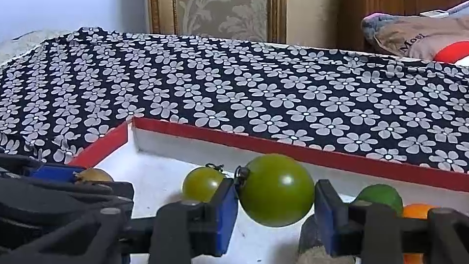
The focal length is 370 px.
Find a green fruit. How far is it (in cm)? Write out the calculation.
Pixel: (276, 190)
Endpoints: (268, 225), (287, 156)
Apparent span = sqrt((287 - 268)^2 + (225 - 156)^2) = 72 px
Real span ≈ 2.8 cm
Depth = focal length * real span / apparent span = 370 * 2.8 / 72 = 14.4 cm
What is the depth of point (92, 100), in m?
0.42
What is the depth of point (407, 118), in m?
0.39
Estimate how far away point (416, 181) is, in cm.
24.5
